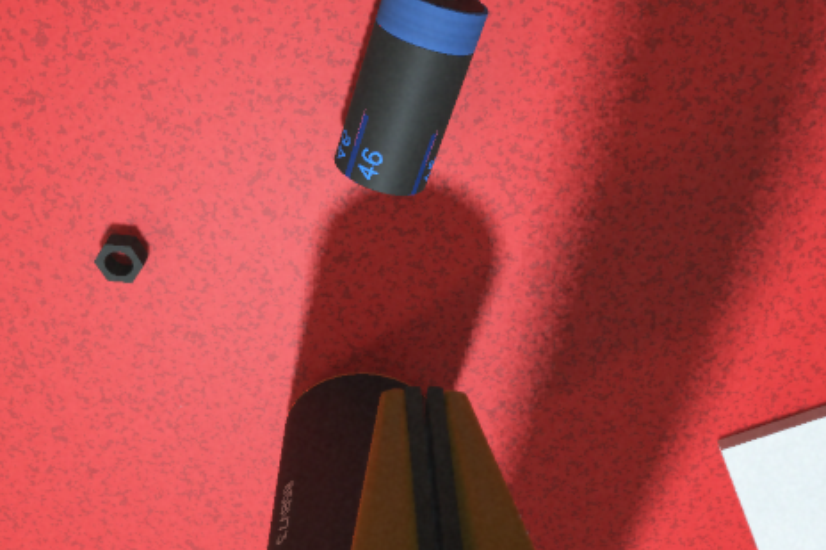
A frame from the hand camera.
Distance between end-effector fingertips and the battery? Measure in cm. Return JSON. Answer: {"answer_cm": 10.6}
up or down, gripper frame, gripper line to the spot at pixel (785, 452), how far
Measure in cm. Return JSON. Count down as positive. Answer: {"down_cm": 13.0}
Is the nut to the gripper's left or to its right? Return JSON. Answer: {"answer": "left"}
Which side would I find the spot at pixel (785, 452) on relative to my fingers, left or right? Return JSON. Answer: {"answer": "right"}
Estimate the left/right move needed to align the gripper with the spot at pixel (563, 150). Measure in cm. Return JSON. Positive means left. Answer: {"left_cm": -4.9}
